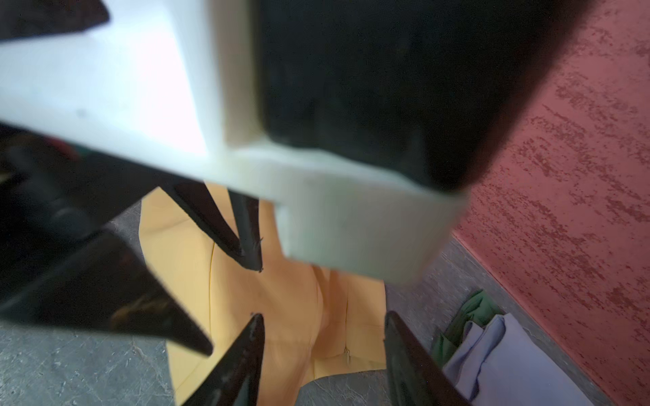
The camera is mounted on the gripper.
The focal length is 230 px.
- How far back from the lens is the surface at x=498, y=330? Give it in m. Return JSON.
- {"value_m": 0.32}
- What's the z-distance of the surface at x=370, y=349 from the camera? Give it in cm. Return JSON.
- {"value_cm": 29}
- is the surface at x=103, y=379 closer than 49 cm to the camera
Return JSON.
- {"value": true}
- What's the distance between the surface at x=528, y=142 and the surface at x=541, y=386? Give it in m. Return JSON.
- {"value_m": 0.31}
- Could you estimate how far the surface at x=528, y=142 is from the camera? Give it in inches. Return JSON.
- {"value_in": 14}
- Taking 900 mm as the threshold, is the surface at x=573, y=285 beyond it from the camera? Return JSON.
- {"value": false}
